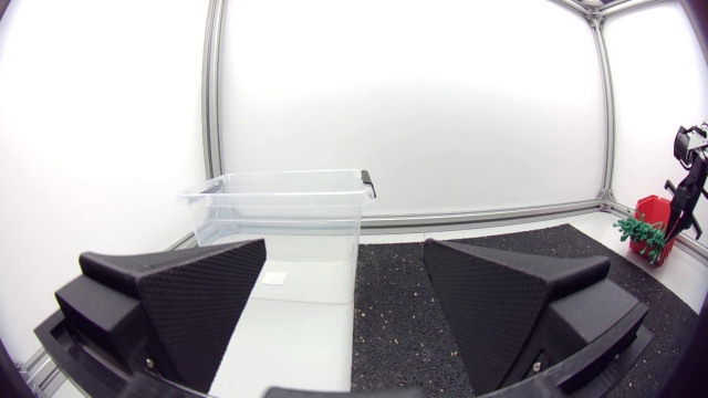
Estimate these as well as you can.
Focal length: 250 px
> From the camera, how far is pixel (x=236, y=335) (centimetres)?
Approximately 26.0 cm.
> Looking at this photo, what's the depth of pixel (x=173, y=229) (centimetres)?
44.6 cm.
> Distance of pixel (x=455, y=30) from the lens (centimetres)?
53.3 cm from the camera.
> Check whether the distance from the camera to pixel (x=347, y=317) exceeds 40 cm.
Nope
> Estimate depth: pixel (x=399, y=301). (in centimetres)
I'd say 32.1 cm.
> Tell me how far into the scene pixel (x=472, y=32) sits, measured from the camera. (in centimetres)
Depth: 52.9 cm.
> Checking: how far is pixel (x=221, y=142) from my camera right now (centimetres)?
Its depth is about 61.3 cm.
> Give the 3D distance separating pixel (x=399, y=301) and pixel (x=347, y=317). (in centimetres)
7.7 cm
